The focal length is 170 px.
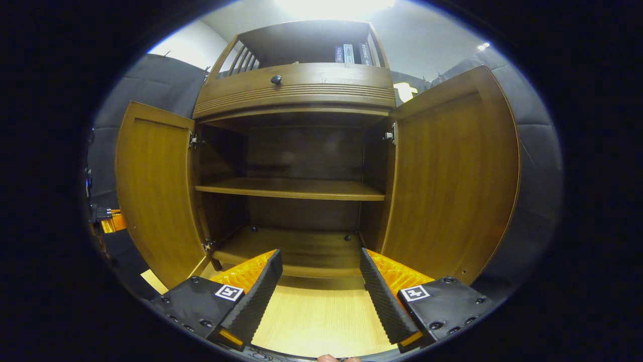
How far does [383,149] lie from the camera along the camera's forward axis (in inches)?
13.41

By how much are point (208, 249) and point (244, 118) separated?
41.7 cm

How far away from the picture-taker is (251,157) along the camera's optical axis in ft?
1.884

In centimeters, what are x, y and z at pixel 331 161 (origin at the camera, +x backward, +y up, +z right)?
(-56.4, 9.4, 3.1)

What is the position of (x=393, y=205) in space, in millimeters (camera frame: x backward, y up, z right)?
(-283, -44, 135)

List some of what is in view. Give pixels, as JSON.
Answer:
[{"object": "pale wooden floor", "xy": [311, 322]}]

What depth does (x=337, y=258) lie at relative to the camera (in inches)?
15.83

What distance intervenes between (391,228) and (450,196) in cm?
16.6

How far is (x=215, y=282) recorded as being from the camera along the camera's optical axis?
0.212 ft

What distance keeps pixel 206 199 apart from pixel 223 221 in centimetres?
12.1

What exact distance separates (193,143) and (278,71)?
0.279 m

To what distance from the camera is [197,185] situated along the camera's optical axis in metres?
0.324

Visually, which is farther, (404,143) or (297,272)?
(297,272)

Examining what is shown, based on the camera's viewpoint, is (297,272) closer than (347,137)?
Yes

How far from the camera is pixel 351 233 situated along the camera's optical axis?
583 millimetres

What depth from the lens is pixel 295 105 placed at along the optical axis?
11.09 inches

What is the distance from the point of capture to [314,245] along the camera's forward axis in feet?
1.570

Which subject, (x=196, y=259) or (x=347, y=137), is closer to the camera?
(x=196, y=259)
